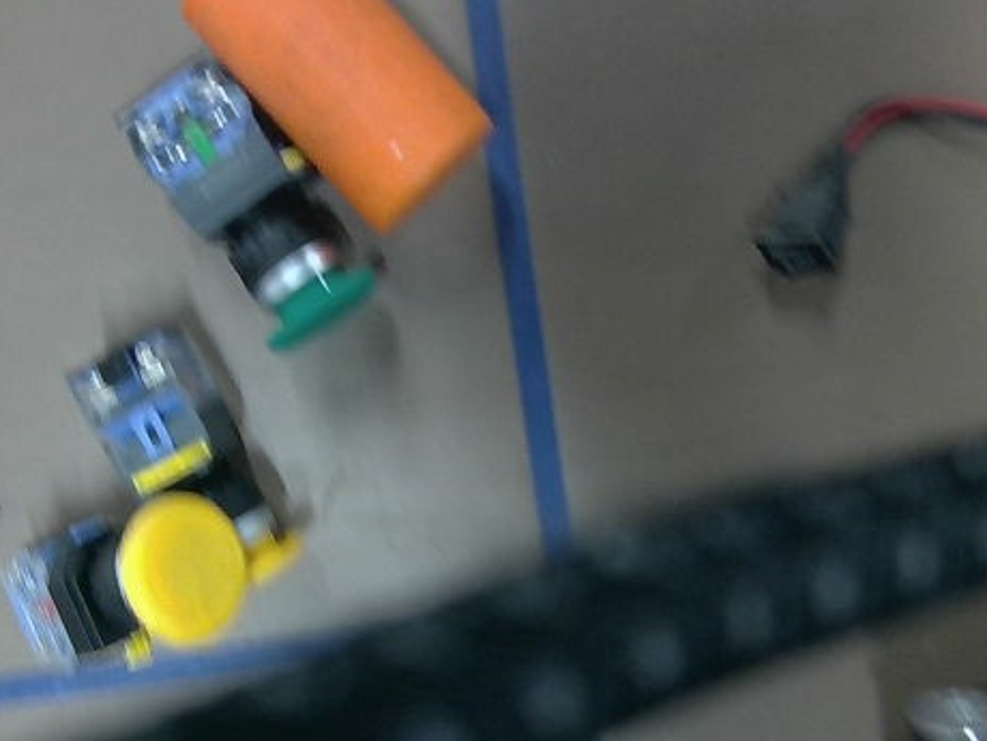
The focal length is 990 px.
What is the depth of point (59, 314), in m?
0.314
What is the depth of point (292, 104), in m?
0.274
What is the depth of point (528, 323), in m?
0.315
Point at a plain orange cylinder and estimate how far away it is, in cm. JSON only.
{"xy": [277, 3], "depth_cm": 26.6}
